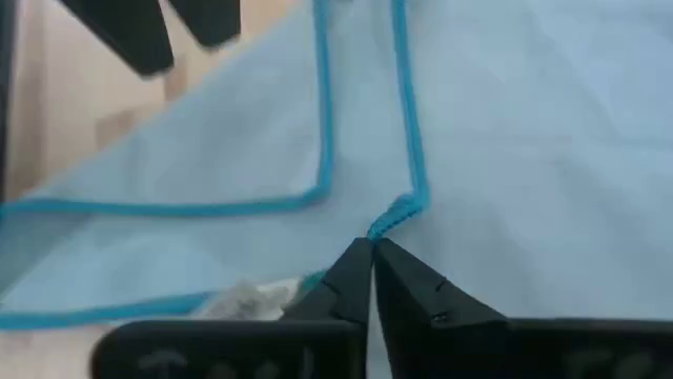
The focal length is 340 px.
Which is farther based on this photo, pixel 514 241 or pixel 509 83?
pixel 509 83

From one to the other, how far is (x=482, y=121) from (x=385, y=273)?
0.337ft

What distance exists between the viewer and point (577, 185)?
0.459 feet

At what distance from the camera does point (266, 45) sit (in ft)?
0.624

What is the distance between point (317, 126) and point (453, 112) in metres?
0.065

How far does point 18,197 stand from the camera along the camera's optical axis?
0.180 meters

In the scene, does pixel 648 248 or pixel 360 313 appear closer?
pixel 360 313

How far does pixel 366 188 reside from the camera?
15.3 cm

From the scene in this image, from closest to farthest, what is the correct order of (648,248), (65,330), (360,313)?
(360,313) → (648,248) → (65,330)

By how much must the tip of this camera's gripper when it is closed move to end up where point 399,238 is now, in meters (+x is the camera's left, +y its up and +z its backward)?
(-0.015, -0.001, -0.034)

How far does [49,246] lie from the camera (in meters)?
0.166

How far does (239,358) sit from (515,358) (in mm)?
29

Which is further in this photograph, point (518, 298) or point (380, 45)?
point (380, 45)

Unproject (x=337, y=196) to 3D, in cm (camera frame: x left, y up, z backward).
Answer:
(0.0, -0.2, -15.4)

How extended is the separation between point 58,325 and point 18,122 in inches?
5.01

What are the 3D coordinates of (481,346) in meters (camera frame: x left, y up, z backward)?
(-0.018, -0.020, -0.043)

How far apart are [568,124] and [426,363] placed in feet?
0.449

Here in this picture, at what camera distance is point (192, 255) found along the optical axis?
15.5 cm

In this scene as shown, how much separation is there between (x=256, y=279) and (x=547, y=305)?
0.115 meters

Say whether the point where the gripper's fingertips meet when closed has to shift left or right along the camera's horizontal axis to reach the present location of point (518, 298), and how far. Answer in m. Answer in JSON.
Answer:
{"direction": "right", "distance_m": 0.058}

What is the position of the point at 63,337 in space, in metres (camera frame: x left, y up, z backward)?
(0.122, -0.065, -0.150)

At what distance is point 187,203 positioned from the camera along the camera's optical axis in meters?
0.164

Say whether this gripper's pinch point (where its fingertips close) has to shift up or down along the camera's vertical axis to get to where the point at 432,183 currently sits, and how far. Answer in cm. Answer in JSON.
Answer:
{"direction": "up", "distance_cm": 2.2}

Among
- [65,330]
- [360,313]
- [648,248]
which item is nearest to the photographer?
[360,313]

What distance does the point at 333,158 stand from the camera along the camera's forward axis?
0.526 feet

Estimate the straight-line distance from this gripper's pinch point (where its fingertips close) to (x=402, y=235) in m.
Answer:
0.038

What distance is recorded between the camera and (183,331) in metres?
0.034
